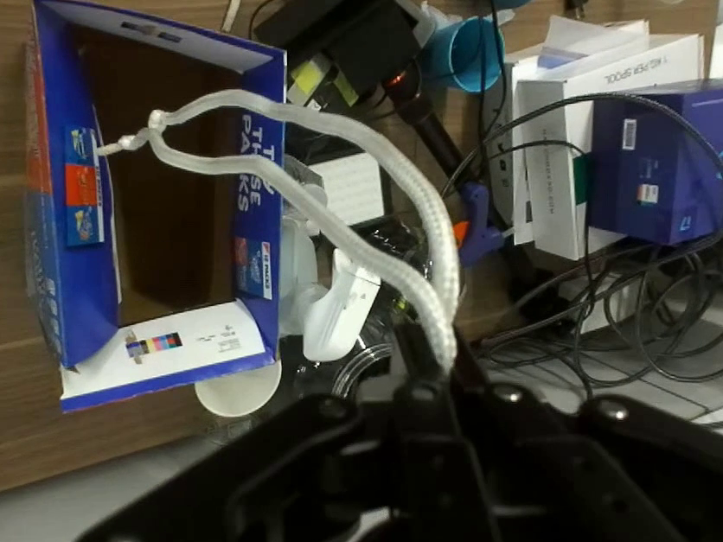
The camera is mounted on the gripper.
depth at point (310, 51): 623 millimeters.
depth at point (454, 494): 91 millimeters.
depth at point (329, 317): 503 millimeters.
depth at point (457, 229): 783 millimeters.
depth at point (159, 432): 717 millimeters.
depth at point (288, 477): 103 millimeters.
